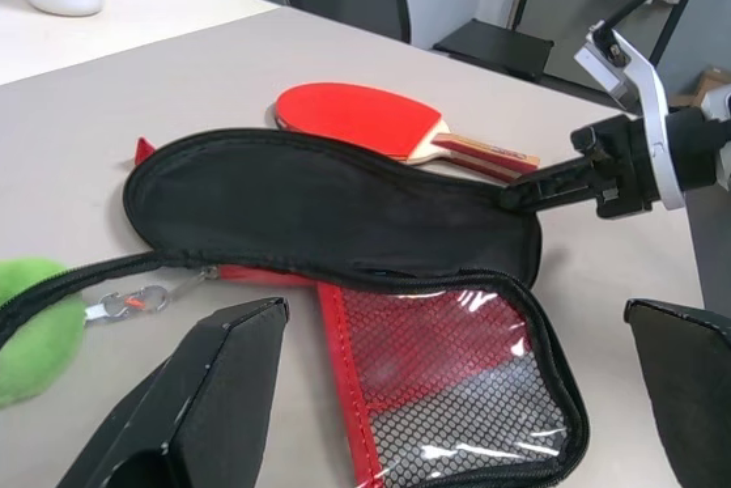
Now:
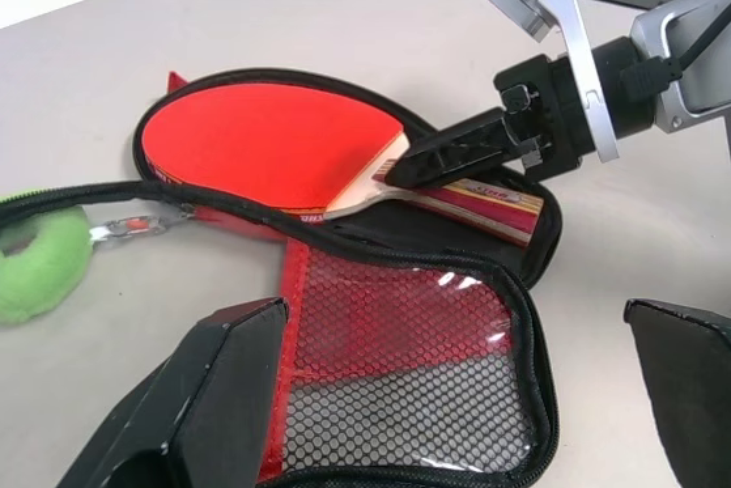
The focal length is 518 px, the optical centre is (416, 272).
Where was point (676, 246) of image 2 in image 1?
hidden
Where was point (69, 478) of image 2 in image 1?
on the gripper
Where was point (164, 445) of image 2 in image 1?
on the gripper
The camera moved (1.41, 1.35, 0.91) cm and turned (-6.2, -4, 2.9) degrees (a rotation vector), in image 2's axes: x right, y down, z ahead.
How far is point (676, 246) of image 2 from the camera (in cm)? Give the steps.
Same point in image 1: hidden, so can't triangulate
Estimated depth: about 31.9 cm
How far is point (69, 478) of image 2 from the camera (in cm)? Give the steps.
Same point in image 1: it moves with the camera, so can't triangulate
Estimated depth: about 5.6 cm
